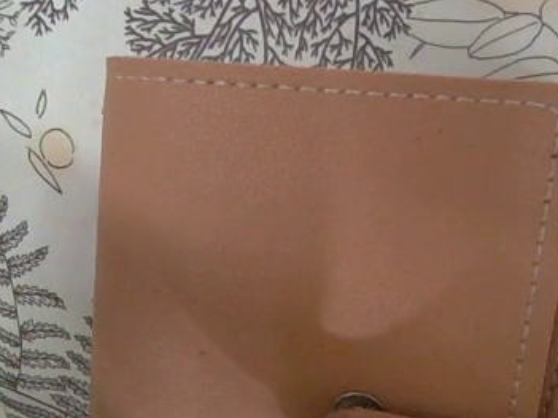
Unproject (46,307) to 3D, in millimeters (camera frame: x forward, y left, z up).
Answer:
(123, 45, -19)

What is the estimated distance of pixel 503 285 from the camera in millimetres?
85

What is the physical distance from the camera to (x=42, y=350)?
12.4cm

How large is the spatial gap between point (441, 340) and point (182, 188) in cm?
4.5

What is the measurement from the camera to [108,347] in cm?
10.5

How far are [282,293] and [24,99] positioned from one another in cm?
6.3

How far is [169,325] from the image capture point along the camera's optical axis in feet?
0.329

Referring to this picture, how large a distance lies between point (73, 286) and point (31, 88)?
38 millimetres

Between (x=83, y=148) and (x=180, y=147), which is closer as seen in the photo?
(x=180, y=147)

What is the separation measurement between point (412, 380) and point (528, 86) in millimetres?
45

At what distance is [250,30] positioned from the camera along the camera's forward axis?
10.5 cm

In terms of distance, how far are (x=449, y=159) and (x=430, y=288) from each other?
0.018 meters

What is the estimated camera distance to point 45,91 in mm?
117

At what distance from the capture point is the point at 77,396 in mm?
124

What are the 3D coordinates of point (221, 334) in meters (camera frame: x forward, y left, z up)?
(0.098, 0.009, -0.020)

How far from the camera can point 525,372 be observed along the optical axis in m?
0.086

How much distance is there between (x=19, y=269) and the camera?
0.405ft

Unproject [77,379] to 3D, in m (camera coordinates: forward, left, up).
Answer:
(0.123, 0.040, -0.034)

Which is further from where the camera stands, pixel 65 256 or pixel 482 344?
pixel 65 256

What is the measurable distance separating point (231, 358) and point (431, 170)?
43 mm
